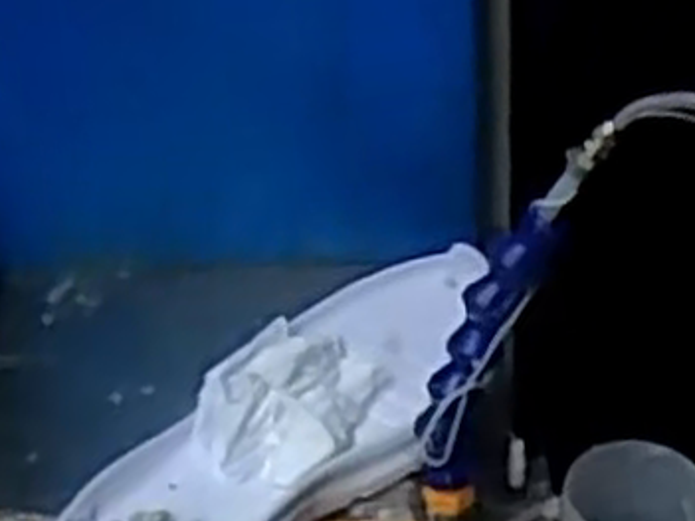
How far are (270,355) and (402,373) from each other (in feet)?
0.23

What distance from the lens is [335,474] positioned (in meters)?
0.68

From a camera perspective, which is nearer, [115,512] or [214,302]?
[115,512]

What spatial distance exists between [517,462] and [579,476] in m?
0.03

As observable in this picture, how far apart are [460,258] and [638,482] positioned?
0.15m

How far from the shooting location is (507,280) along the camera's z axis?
644mm

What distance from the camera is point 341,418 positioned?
0.71m

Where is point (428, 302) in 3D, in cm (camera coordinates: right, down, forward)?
(4.1, 2.1, 76.4)

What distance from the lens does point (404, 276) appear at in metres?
0.77

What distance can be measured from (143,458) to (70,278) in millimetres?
198

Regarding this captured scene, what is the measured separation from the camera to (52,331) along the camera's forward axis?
819 millimetres

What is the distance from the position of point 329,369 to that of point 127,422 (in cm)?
11.5

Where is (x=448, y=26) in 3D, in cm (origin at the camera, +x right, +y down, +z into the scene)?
(7.3, -16.9, 108.9)

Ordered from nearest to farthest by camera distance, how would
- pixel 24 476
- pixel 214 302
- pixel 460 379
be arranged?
pixel 460 379 < pixel 24 476 < pixel 214 302

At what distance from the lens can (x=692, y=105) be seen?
61.9 cm

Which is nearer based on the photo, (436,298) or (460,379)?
(460,379)

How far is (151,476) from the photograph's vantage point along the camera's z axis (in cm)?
68.1

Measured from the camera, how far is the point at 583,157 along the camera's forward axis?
0.63 m

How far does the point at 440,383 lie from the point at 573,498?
14.2 centimetres

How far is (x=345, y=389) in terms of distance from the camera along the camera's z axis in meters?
0.72

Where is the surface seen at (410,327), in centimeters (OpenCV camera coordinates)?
(3.2, 3.4, 76.2)

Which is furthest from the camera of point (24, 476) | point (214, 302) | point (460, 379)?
point (214, 302)

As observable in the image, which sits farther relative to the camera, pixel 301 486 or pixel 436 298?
pixel 436 298
